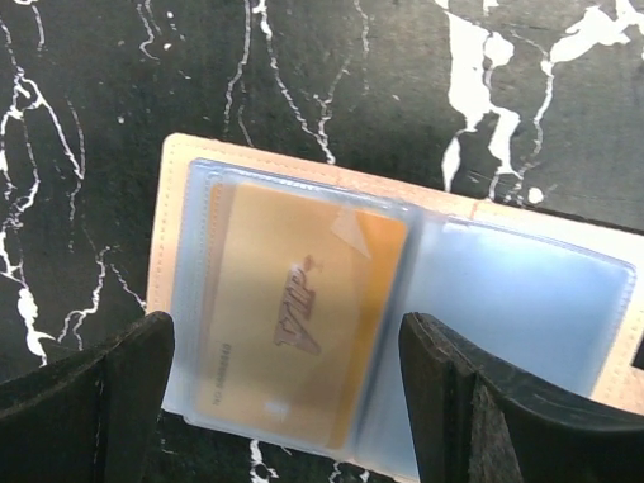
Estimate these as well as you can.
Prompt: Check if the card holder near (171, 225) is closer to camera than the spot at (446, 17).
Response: no

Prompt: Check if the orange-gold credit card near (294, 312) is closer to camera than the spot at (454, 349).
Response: no

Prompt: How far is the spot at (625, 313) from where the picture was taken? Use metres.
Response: approximately 0.149 metres

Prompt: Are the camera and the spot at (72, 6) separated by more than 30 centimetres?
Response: no

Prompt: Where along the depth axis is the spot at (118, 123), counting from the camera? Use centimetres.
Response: approximately 16.9 centimetres

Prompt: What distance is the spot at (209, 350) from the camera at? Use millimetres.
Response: approximately 171 millimetres

